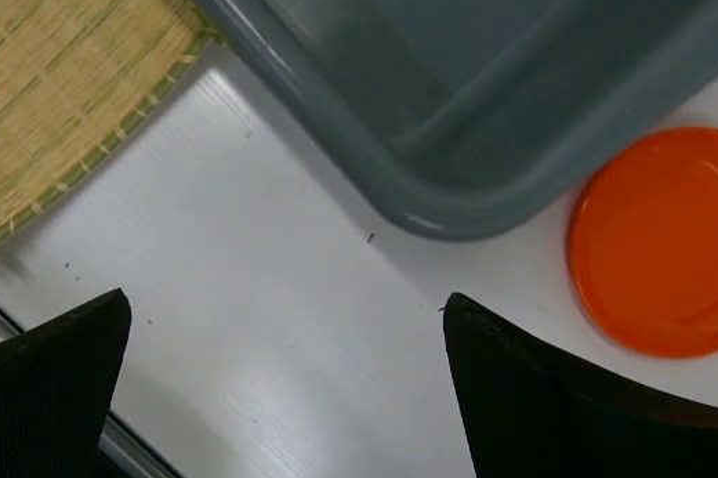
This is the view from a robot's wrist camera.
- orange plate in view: yes
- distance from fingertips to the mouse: no mouse visible
